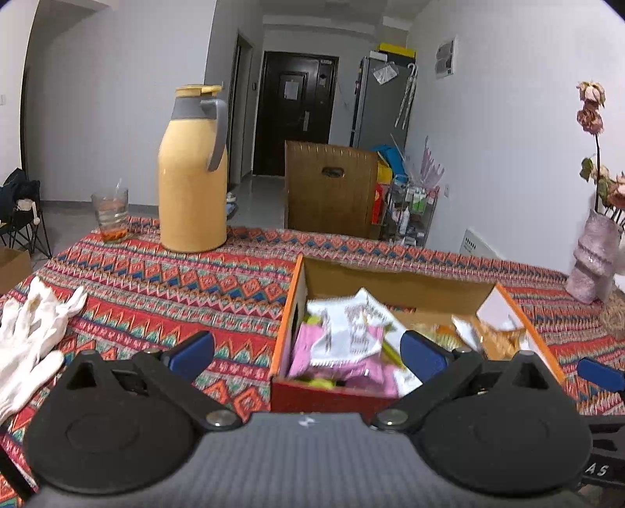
1. I'd like the distance from the camera to the spot at (x=548, y=298). Tell me briefly.
Depth: 0.517 m.
2. The spot at (x=260, y=347) or the spot at (x=480, y=304): which one is nearer the camera? Tell me briefly.
Pretty sure it's the spot at (x=260, y=347).
3. Distance of the spot at (x=439, y=319) from the lens? Tell me briefly.
0.421 m, roughly.
4. From where this photo was taken, how far away is the spot at (x=86, y=321)? Tell me briefly.
Maybe 0.312 m.
5. How far off is the spot at (x=129, y=134) from whoever took this picture? Tell me briefly.
That's 2.318 m.
6. Find the depth of the spot at (x=112, y=225). Tell me briefly.
That's 0.503 m.
